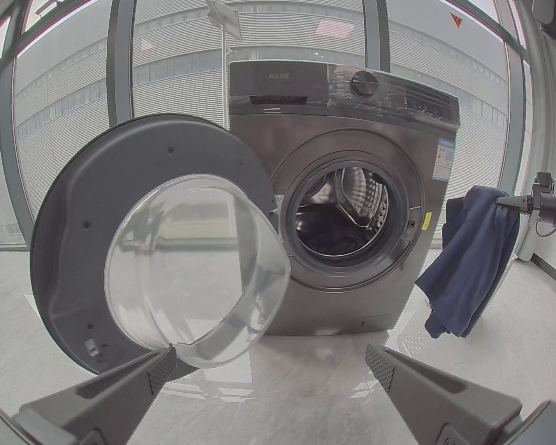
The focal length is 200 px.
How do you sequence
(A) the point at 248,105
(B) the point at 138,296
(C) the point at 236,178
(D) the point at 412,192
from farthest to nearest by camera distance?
1. (D) the point at 412,192
2. (A) the point at 248,105
3. (C) the point at 236,178
4. (B) the point at 138,296

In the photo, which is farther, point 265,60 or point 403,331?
point 403,331

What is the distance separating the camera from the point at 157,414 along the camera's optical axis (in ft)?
1.205

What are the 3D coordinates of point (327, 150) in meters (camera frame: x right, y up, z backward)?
(0.114, 0.168, -0.459)

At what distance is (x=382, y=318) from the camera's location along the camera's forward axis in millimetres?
658

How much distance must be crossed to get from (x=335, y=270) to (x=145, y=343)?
505mm

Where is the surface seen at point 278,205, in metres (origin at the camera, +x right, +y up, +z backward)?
(0.002, 0.043, -0.504)

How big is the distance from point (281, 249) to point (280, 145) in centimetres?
24.1

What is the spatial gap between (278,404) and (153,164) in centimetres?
65.9

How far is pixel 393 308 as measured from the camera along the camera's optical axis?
2.100ft

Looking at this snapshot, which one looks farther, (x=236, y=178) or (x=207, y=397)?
(x=207, y=397)

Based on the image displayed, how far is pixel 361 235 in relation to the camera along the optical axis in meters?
0.650

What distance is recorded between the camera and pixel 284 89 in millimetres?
390

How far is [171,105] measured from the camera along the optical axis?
1099mm

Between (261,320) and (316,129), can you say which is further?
(316,129)

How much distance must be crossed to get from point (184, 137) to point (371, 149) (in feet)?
1.354

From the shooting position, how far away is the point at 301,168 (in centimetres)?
47.5

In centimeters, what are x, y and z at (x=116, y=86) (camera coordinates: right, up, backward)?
(-89.9, 81.4, -83.9)

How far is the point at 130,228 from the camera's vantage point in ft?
0.658

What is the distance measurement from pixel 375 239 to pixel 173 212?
583 millimetres

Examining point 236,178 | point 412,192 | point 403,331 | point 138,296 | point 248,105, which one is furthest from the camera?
point 403,331

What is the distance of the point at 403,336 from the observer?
2.197ft
